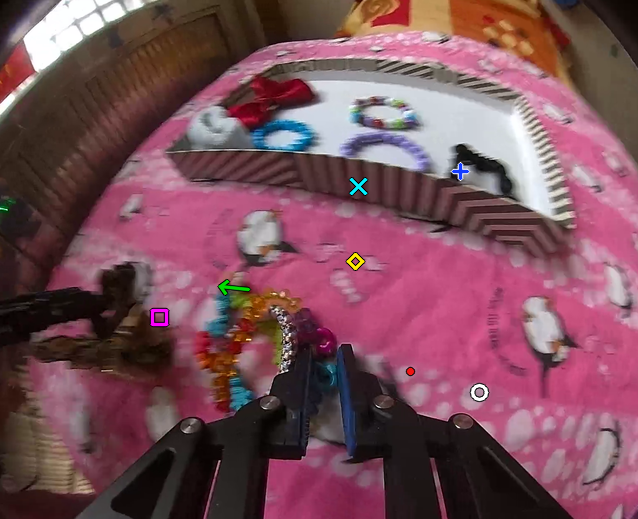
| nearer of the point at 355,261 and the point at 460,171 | point at 355,261 |
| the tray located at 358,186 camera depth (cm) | 15.4 |
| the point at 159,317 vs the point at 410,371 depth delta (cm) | 4.0 |
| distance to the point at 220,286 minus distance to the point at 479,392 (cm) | 5.7 |
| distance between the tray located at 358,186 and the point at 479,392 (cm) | 13.4 |
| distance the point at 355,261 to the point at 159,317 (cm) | 13.6 |
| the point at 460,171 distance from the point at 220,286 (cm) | 19.0 |
